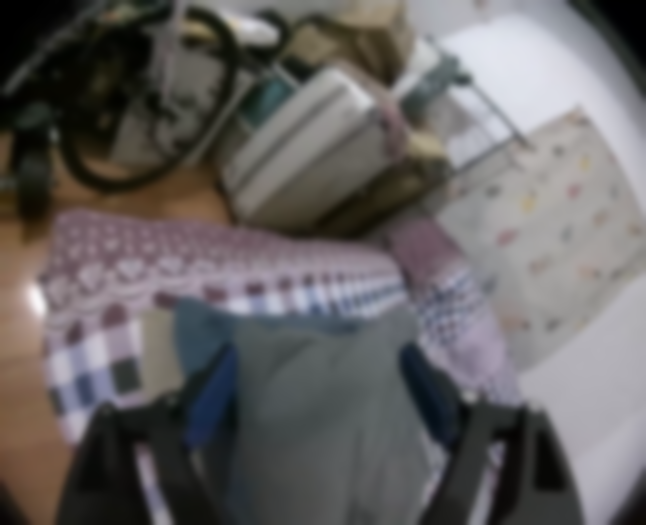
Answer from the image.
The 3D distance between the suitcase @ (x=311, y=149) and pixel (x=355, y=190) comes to 14.9 in.
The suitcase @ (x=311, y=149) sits 28.7 in from the camera.
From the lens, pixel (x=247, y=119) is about 34.3 in away.
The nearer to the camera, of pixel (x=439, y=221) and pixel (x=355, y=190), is pixel (x=355, y=190).
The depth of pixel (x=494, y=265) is 43.7 in.
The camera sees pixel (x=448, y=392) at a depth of 2.8 in.
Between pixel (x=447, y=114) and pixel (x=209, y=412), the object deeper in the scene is pixel (x=447, y=114).
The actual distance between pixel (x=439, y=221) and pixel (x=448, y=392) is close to 55.0 in.
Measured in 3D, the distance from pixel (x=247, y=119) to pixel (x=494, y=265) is 55.8 in.
